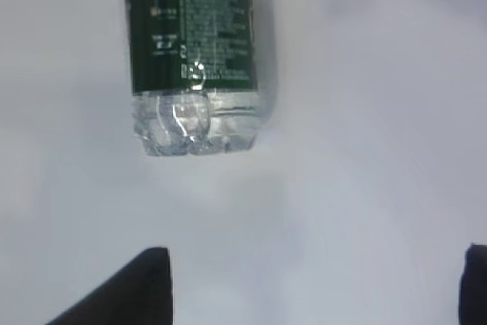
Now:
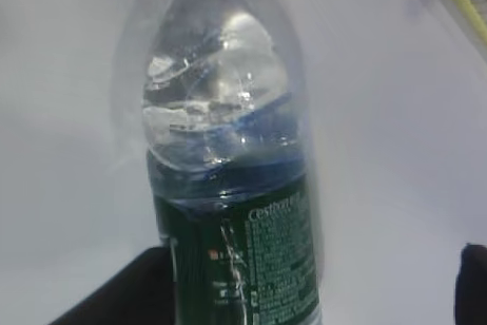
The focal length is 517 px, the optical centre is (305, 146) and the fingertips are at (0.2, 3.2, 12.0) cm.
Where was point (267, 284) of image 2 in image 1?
[194, 41]
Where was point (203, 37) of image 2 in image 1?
out of view
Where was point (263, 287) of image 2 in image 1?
[191, 43]
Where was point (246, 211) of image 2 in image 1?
out of view
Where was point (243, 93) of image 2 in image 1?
out of view
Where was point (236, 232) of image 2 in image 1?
out of view
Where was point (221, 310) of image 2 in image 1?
[158, 61]
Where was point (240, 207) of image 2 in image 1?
out of view
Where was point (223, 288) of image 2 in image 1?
[160, 41]
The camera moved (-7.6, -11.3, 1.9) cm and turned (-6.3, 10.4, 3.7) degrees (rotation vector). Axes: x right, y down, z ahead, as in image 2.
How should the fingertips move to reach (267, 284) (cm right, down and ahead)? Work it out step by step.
Same point in image 1: (194, 41)
Lens distortion: small
Corrected for the turn = (194, 41) rotated by (6.3, -10.4, -3.7) degrees = (76, -17)
Parallax in y = -17 - 284 = -301 px
Pixels from centre = -17 - 146 = -163 px
Depth = (focal length · move down - pixels from centre · move ahead) / parallax = (517 · (-11.3) - (-163) · 1.9) / (-301) = (-5842.1 - (-309.7)) / (-301) = -5532.4 / (-301) = 18.4 cm
Right of the camera = (x - centre x) · depth / focal length = (267 - 305) · 18.4 / 517 = -1.4 cm
Down from the camera = (y - centre y) · depth / focal length = (284 - 146) · 18.4 / 517 = 4.9 cm
From the fingertips = (right, down, depth) - fingertips = (-1.4, 4.9, 18.4) - (0.2, 3.2, 12.0) = (-1.6, 1.7, 6.4) cm
Between the fingers? no
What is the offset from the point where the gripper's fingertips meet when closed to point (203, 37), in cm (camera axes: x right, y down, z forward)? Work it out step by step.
Same point in image 1: out of view, so can't triangulate
Depth by eye ≈ 18.2 cm
Right of the camera = (x - centre x) · depth / focal length = (203 - 305) · 18.2 / 517 = -3.6 cm
Down from the camera = (y - centre y) · depth / focal length = (37 - 146) · 18.2 / 517 = -3.8 cm
From the fingertips = (right, down, depth) - fingertips = (-3.6, -3.8, 18.2) - (0.2, 3.2, 12.0) = (-3.8, -7.0, 6.2) cm
Between the fingers? no
